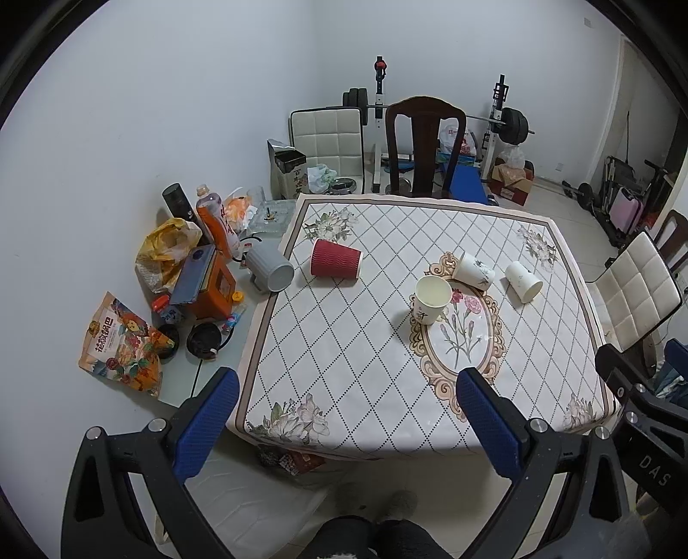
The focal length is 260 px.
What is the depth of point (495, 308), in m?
0.55
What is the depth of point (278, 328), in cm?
55.6
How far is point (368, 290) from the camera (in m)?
0.60
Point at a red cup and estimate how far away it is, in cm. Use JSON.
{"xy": [330, 259], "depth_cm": 57.1}
